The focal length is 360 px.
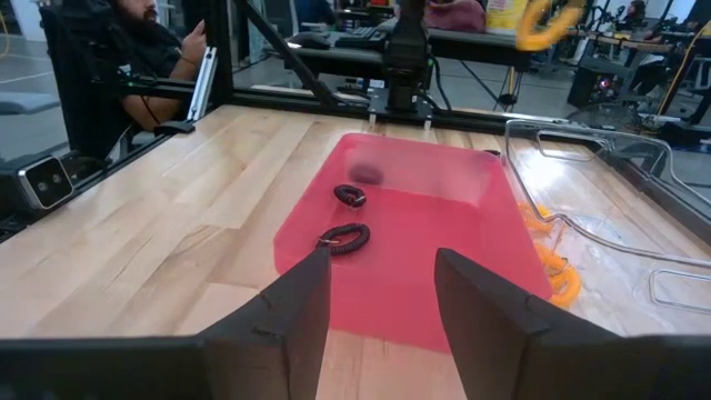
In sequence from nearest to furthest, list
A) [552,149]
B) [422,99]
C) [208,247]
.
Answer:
[208,247]
[552,149]
[422,99]

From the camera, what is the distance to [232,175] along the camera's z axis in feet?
1.559

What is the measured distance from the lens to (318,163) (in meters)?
0.523

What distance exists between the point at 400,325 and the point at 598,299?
20.9 centimetres

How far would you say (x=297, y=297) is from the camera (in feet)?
0.238

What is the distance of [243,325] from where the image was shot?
6.1cm

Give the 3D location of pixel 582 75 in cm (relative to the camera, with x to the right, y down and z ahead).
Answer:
(250.8, -139.0, 389.3)

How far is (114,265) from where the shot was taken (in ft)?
1.035

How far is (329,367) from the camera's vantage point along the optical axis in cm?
24.5

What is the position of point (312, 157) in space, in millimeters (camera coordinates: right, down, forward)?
(-61, -68, 545)

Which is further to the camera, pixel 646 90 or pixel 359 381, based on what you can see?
pixel 646 90

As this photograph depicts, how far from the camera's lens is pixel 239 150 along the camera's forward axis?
21.42 inches

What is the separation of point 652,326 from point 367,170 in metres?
0.319

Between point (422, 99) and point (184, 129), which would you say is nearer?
point (184, 129)

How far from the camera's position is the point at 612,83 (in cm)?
365.3

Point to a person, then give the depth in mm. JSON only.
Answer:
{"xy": [144, 56], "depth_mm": 775}

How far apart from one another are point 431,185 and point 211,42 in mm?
516

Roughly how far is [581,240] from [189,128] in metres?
0.582
